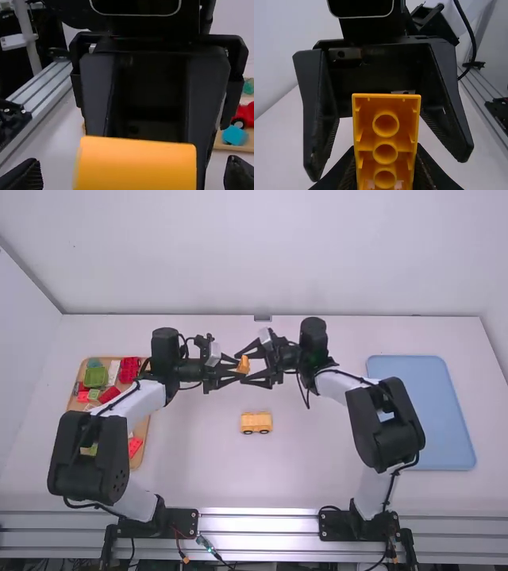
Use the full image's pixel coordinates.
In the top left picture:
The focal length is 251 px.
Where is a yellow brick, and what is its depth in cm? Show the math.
Pixel: (136, 184)
Edge pixels: (73, 182), (196, 182)
Size in pixels = 196 - 73 = 123 px
Physical size ≈ 3.1 cm
Depth = focal length · physical size / size in pixels = 251 · 3.1 / 123 = 6.3 cm
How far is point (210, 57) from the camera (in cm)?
11.9
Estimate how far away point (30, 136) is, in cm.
50.6
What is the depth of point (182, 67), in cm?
12.0
